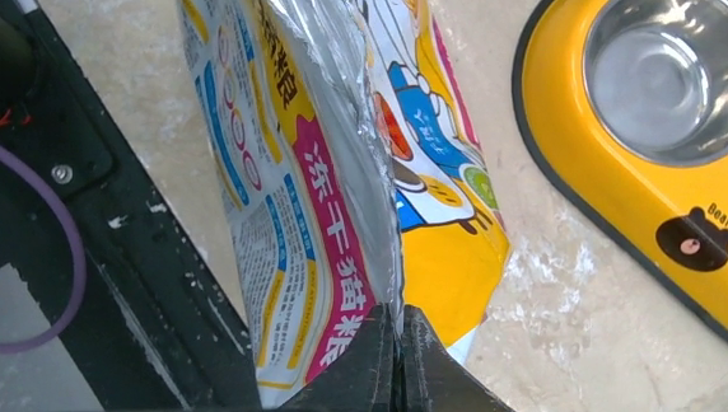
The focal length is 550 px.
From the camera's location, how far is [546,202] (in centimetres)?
41.8

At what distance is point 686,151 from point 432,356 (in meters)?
0.37

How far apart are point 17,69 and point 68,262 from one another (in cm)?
12.9

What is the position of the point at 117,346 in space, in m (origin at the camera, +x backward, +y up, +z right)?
(-0.392, -0.099, -0.172)

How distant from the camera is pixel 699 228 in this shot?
1.220ft

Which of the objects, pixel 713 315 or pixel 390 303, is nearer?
pixel 390 303

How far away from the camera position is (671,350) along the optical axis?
15.94 inches

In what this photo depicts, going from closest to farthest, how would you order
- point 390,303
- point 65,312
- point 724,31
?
point 390,303
point 65,312
point 724,31

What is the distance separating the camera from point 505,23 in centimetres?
43.6

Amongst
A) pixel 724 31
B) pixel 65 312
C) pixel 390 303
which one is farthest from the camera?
pixel 724 31

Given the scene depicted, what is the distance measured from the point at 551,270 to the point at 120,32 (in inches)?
14.42

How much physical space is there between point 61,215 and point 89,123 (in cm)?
8.6

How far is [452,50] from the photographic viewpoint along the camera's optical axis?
432 millimetres

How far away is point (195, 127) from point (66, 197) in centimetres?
10.1

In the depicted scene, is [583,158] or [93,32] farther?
[93,32]

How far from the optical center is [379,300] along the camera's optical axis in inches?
5.67

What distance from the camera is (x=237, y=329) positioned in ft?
1.31

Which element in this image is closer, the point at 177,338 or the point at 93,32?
the point at 177,338

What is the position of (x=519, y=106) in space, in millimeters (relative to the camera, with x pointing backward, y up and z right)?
(-425, 76, 121)

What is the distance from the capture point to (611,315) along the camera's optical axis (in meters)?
0.41

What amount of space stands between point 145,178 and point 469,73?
9.93 inches

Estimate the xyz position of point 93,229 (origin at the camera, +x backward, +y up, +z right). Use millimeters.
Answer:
(-405, -18, -191)

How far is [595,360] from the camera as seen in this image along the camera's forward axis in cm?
40.3
